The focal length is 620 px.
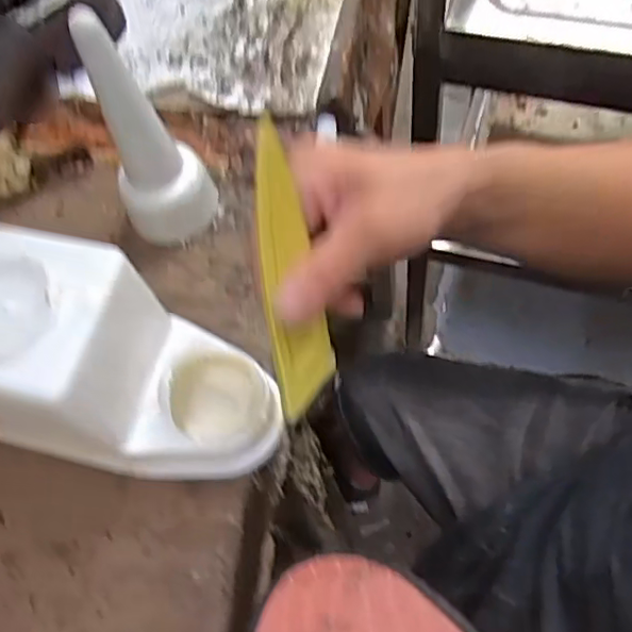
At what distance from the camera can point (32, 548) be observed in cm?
40.4

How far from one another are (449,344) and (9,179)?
0.67 meters

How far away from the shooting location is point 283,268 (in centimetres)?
29.4

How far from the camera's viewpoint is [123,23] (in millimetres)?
646

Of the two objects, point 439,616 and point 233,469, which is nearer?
point 439,616

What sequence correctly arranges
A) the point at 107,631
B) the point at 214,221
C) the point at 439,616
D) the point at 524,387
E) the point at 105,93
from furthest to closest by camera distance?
the point at 524,387 > the point at 214,221 > the point at 105,93 > the point at 107,631 > the point at 439,616

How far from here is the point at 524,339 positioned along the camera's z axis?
3.265ft

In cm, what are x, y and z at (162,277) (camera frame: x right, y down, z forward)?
(-11.7, -2.1, 50.2)

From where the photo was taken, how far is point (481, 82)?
1.880ft

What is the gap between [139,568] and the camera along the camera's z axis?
0.39 m

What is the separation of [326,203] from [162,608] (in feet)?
0.89

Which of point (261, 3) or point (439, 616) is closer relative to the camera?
point (439, 616)

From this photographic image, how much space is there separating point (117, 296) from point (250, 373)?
0.10 meters

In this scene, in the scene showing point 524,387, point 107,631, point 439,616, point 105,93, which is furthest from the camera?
point 524,387

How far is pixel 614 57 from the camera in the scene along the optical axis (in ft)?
1.70

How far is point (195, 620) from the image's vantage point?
1.197ft

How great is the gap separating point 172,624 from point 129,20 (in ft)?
1.68

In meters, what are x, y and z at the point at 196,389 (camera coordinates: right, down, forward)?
(-0.079, 0.055, 0.417)

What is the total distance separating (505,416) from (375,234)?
33.3cm

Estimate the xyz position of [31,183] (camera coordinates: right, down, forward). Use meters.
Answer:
(-0.227, -0.095, 0.550)

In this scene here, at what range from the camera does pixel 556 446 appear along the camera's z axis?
52.5 cm

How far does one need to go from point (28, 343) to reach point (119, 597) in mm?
170
